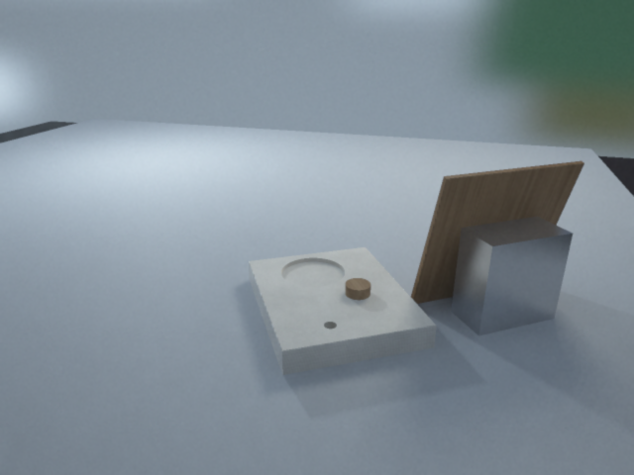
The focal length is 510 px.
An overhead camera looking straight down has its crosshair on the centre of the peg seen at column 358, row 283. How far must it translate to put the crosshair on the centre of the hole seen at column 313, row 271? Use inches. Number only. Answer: 2.0
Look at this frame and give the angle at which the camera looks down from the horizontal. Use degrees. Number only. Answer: 23
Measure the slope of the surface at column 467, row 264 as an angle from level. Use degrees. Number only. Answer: 90
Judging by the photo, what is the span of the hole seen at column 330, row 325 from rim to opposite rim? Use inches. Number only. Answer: 0.4
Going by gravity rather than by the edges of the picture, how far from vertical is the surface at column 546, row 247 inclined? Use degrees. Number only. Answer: 0
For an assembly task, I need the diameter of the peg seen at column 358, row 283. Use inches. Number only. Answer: 0.8
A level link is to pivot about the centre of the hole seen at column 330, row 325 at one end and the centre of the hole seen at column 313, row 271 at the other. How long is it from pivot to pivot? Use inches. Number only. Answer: 3.2
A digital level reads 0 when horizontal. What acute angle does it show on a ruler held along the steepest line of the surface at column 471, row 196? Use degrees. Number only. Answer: 75
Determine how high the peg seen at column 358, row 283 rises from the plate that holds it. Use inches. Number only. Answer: 0.3
